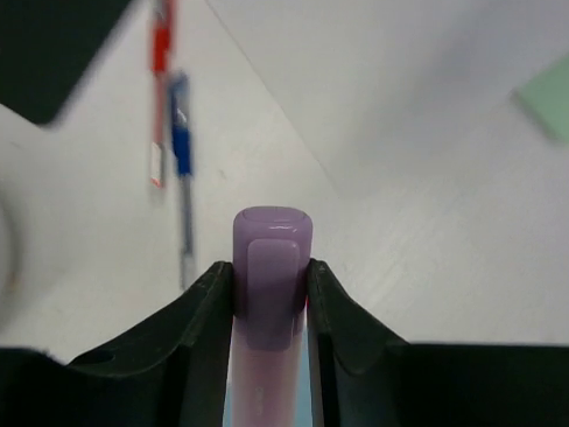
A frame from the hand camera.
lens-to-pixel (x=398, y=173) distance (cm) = 32.1
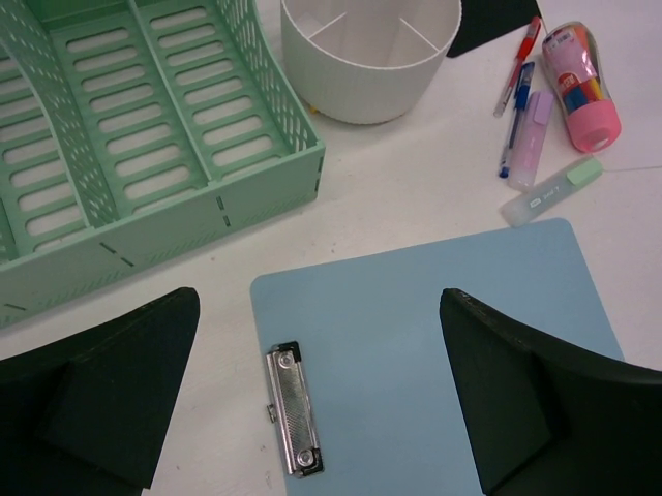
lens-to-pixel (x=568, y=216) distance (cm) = 39.0
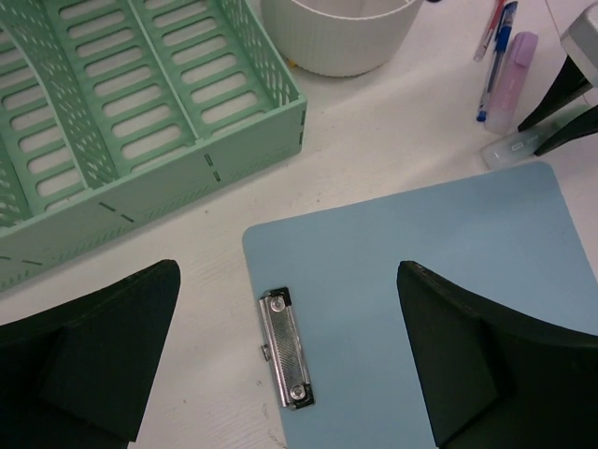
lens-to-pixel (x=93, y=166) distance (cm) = 27.3
